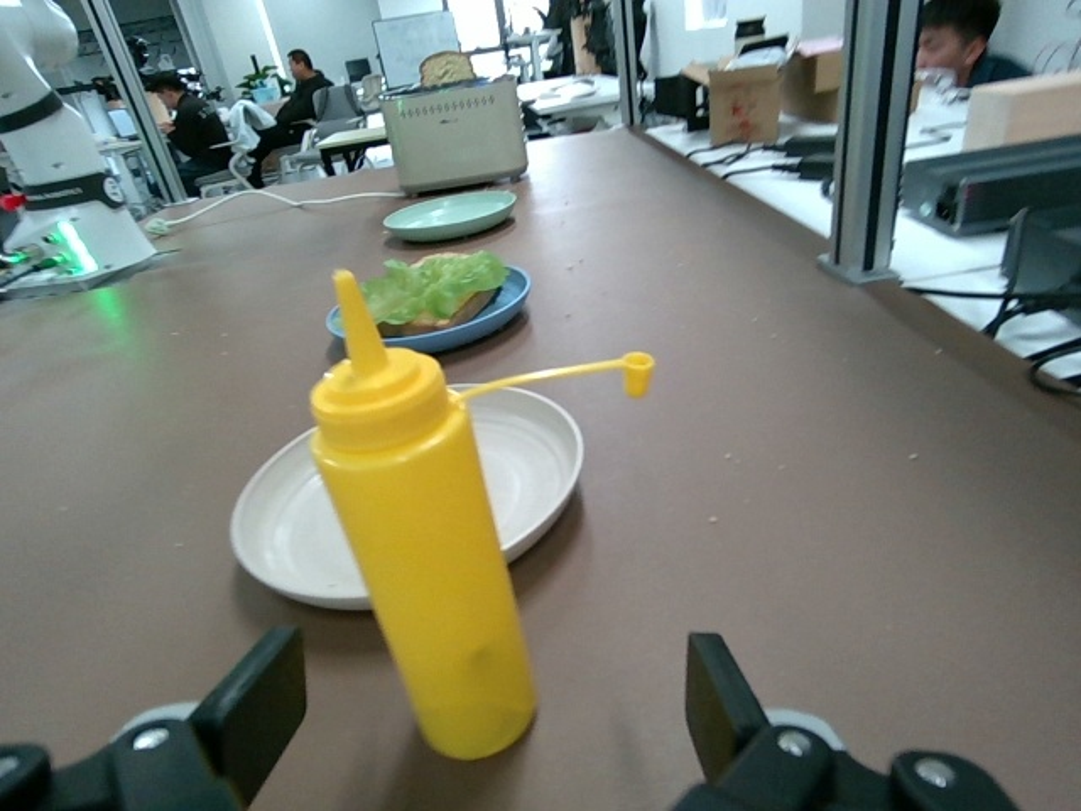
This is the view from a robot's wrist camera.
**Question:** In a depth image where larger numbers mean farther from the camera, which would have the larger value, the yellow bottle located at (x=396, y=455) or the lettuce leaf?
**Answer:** the lettuce leaf

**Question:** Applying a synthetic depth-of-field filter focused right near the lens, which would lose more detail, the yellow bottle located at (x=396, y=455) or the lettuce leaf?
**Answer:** the lettuce leaf

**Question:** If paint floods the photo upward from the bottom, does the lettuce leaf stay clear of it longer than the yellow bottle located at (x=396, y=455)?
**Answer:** yes

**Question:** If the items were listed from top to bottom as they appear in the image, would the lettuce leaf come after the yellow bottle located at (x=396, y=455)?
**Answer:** no

